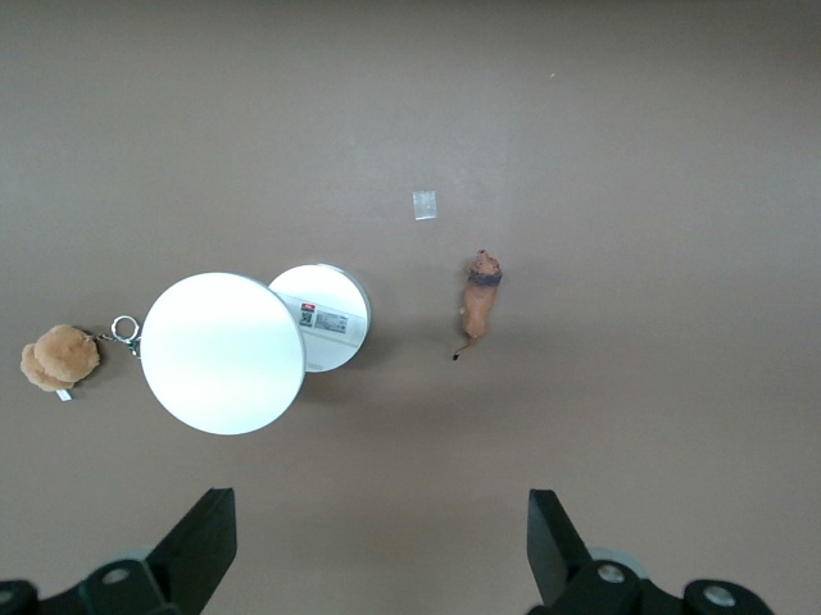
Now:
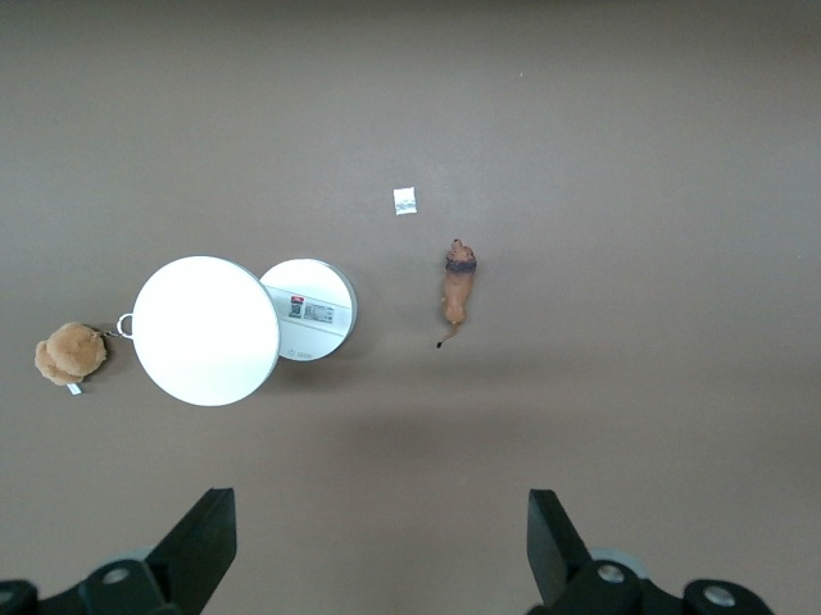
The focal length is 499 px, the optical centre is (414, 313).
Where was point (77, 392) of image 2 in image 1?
[67, 398]
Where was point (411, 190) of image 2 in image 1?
[431, 194]
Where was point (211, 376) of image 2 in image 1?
[227, 402]
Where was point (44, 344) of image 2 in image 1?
[31, 347]
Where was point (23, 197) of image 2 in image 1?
[8, 187]
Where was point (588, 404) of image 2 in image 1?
[606, 420]
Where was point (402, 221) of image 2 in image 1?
[420, 226]
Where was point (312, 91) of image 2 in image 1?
[328, 83]
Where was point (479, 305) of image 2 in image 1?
[498, 317]
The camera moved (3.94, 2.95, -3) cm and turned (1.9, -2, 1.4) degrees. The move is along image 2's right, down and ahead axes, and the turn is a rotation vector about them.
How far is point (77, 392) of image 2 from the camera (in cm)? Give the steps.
Match in image 1: (67, 398)
Lens distortion: small
With the camera's turn undone = (67, 398) rotated by (-1.9, 2, -1.4) degrees = (92, 421)
Parallax in y = 421 - 392 = 29 px
Pixels from centre = 421 - 313 = 108 px
Depth = (focal length × move down - pixels from centre × move ahead) / parallax = (499 × 2.95 - 108 × (-3)) / 29 = (1472.05 - (-324)) / 29 = 1796.05 / 29 = 61.9 cm
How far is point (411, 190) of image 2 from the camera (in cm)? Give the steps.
Match in image 1: (431, 194)
Lens distortion: small
With the camera's turn undone = (431, 194) rotated by (-1.9, 2, -1.4) degrees = (446, 211)
Parallax in x = 446 - 411 = 35 px
Pixels from centre = 446 - 414 = 32 px
Depth = (focal length × move right - pixels from centre × move ahead) / parallax = (499 × 3.94 - 32 × (-3)) / 35 = (1966.06 - (-96)) / 35 = 2062.06 / 35 = 58.9 cm
